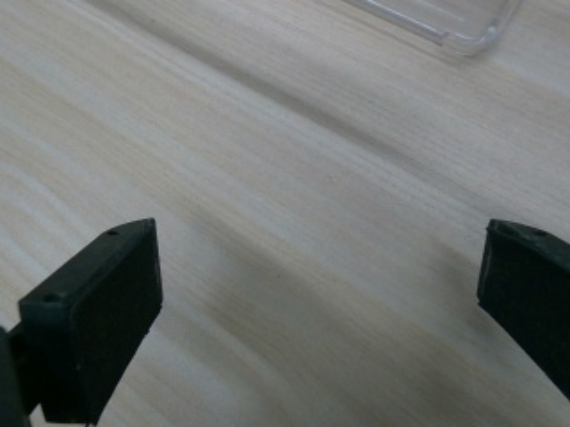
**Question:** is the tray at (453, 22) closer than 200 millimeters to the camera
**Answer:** Yes

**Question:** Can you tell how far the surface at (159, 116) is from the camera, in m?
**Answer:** The distance from the camera to the surface at (159, 116) is 0.133 meters.

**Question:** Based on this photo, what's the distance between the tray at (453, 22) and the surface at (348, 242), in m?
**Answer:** distance from the tray at (453, 22) to the surface at (348, 242) is roughly 0.079 meters

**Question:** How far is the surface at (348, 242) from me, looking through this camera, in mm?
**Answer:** The range from the camera to the surface at (348, 242) is 117 millimeters.

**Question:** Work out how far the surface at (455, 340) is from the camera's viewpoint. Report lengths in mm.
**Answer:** From where the picture was taken, the surface at (455, 340) is about 108 millimeters away.

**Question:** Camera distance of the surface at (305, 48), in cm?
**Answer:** Looking through the camera, the surface at (305, 48) is about 13.0 centimeters away.

